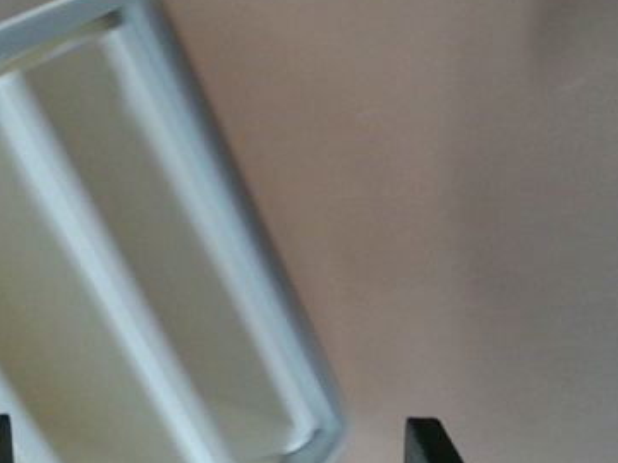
Depth comparison of point x=404, y=9 and point x=62, y=249: the farther is point x=62, y=249.
The z-distance from the camera to point x=366, y=220 is 30.5 cm.
The camera depth at point x=546, y=316 is 27.2 cm.
